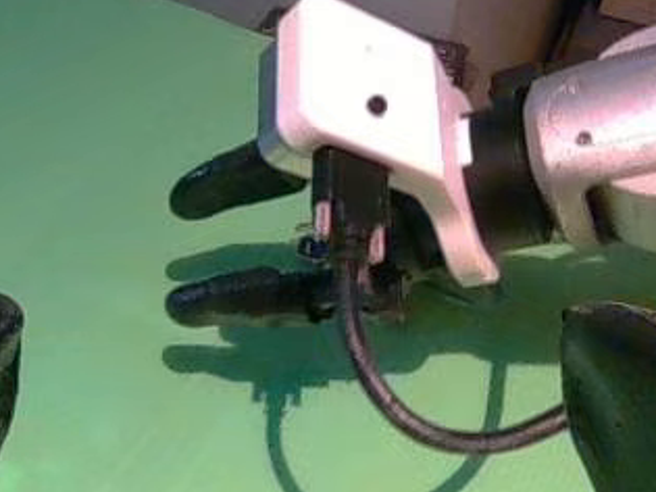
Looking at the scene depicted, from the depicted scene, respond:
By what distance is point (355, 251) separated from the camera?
23.6cm

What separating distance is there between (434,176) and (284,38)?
0.060m

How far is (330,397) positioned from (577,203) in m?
0.137

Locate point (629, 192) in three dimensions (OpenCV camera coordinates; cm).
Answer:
(8.7, -1.5, 26.0)

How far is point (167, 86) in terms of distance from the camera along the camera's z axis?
479 millimetres

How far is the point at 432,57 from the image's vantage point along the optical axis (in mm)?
270

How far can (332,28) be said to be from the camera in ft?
0.816

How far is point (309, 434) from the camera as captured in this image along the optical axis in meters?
0.343

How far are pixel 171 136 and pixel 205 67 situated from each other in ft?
0.200

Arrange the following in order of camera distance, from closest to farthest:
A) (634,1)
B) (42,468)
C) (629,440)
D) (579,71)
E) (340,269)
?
(629,440)
(340,269)
(579,71)
(42,468)
(634,1)

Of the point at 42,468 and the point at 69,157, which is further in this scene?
the point at 69,157

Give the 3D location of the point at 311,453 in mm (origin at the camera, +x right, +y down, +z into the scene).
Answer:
(-7, 83, 338)

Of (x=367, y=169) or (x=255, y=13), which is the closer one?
(x=367, y=169)

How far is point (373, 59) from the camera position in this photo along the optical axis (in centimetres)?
25.4

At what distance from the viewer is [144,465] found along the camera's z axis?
0.328 metres

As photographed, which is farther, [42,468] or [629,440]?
[42,468]

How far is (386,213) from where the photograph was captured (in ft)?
0.812

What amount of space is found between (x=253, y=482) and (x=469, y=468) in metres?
0.085

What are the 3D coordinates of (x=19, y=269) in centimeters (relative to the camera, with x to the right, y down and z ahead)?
(-14.6, 1.2, 38.7)

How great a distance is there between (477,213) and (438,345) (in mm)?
110

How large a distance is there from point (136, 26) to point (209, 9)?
2.68 inches

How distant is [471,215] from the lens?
0.278 metres

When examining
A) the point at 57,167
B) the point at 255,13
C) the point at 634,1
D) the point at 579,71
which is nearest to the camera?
the point at 579,71
